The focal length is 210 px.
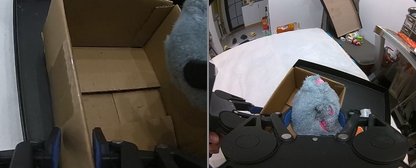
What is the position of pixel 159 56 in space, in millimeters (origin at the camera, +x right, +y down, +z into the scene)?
(77, -38, 277)

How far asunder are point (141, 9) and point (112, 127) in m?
0.141

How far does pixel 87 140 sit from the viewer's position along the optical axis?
0.122m

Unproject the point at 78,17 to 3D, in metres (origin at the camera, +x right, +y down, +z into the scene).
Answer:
(-0.026, -0.073, 0.220)

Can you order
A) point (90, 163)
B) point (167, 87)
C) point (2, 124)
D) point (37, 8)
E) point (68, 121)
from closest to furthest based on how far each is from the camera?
point (90, 163)
point (68, 121)
point (2, 124)
point (167, 87)
point (37, 8)

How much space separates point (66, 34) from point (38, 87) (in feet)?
0.334

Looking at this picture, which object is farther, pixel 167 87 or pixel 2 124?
pixel 167 87

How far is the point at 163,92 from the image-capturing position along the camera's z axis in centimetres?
27.1

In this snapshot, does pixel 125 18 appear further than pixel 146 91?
No

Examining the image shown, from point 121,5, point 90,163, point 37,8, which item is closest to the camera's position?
point 90,163

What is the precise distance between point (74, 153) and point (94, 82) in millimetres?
127

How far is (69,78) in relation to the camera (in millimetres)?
147

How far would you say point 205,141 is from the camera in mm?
201

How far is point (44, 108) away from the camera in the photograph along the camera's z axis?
8.92 inches

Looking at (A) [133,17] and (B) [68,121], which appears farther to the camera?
(A) [133,17]

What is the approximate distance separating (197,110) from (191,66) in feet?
0.348

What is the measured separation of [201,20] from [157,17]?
136mm

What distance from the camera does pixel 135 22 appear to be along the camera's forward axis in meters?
0.251

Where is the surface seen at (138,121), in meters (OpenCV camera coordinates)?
(0.043, 0.045, 0.247)

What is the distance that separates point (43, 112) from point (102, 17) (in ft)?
0.414

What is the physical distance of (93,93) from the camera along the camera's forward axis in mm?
247

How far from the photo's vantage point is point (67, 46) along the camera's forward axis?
0.509 ft

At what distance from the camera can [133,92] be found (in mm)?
266
